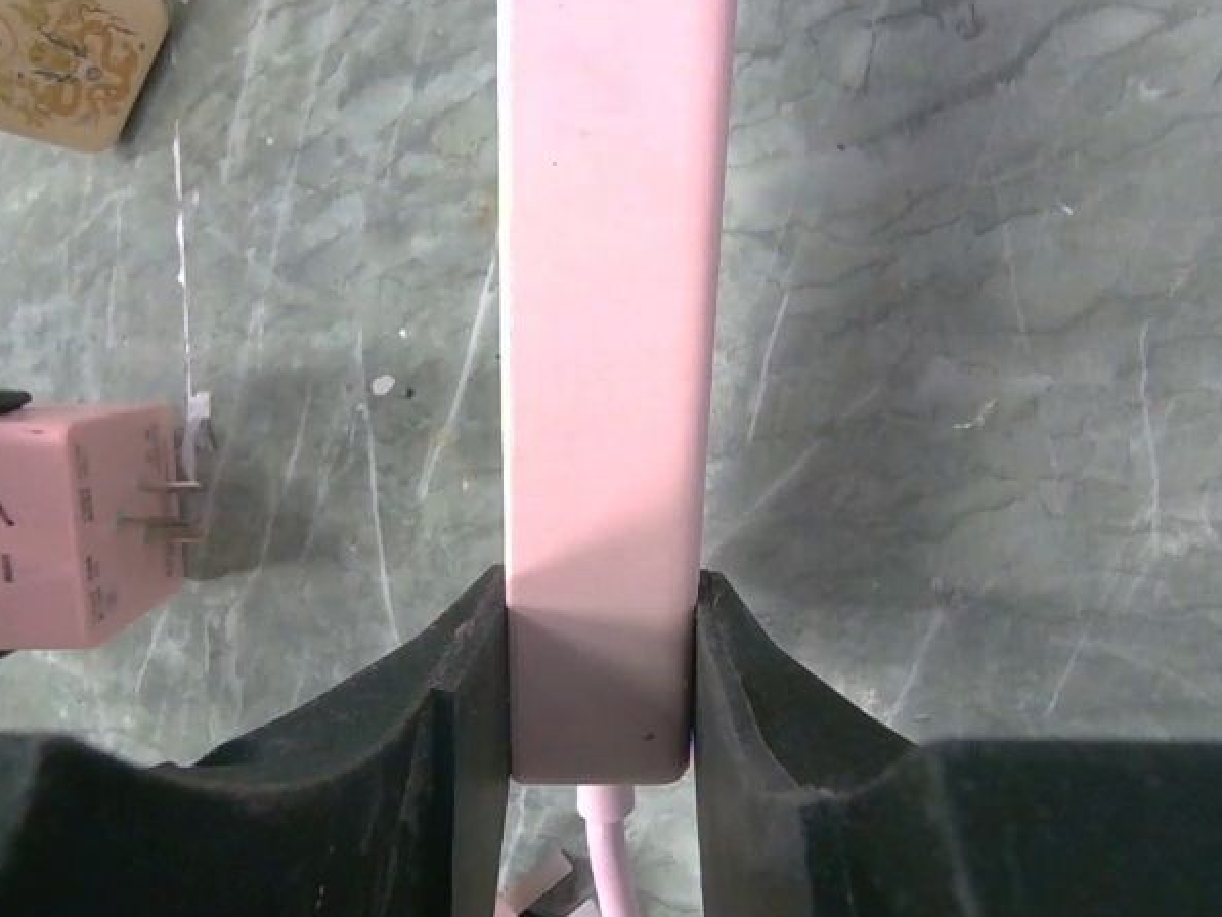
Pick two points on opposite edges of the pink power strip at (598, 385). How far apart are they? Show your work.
Physical size ≈ 2.6 cm
Opposite edges: (504, 385), (709, 385)
Size in the image = 709 − 504 = 205 px
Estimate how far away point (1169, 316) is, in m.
0.15
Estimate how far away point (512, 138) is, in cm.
10.4
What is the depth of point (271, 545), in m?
0.27
